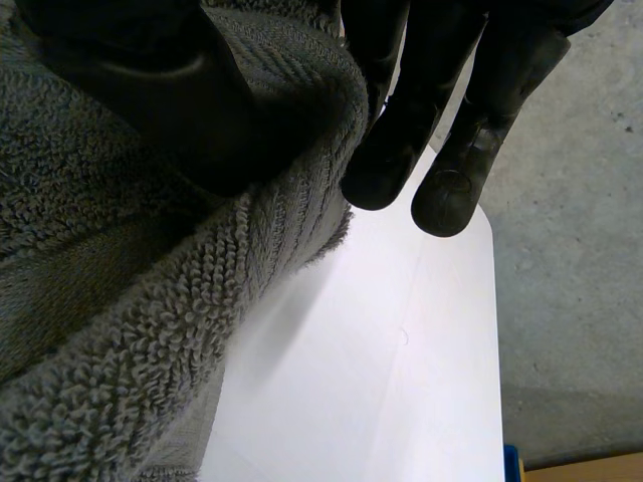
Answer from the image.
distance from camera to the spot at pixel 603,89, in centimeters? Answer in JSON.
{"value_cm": 50.5}
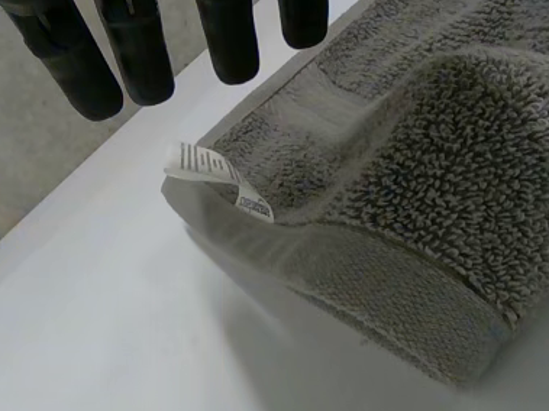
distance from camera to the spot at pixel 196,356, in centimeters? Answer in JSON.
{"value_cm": 24.1}
